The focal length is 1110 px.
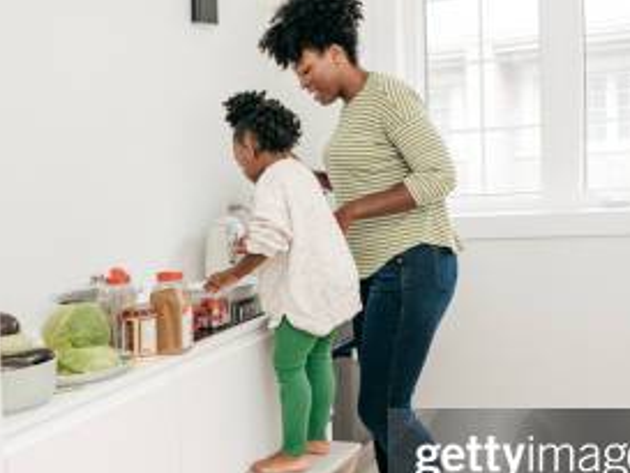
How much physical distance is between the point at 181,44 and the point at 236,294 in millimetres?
929

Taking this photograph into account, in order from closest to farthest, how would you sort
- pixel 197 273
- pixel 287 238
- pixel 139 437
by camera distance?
pixel 139 437 → pixel 287 238 → pixel 197 273

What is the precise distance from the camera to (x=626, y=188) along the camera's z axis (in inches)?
146

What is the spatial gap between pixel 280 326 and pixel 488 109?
1526 millimetres

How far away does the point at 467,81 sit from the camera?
3.94 m

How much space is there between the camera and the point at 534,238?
12.2 feet

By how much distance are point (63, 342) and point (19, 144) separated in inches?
26.1

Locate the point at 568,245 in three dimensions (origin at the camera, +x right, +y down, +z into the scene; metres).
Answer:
(0.82, 0.03, 3.67)

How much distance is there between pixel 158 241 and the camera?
129 inches

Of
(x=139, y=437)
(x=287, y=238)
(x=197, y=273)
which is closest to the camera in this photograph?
(x=139, y=437)

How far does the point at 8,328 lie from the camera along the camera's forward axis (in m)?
2.01

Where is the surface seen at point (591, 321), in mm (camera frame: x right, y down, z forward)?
(903, 281, 3665)

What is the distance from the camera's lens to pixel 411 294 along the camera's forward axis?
2848 mm

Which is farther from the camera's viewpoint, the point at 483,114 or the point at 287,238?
the point at 483,114

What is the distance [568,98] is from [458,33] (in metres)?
0.47

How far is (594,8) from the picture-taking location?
3.73 meters

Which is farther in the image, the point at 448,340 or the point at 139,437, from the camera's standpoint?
the point at 448,340

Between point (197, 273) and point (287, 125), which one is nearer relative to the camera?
point (287, 125)

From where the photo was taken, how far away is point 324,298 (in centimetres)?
269

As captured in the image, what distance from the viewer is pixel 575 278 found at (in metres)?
3.67

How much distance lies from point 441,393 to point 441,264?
1119 millimetres

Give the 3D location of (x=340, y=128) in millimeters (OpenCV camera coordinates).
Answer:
(65, -281, 2941)

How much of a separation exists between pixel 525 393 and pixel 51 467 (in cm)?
222
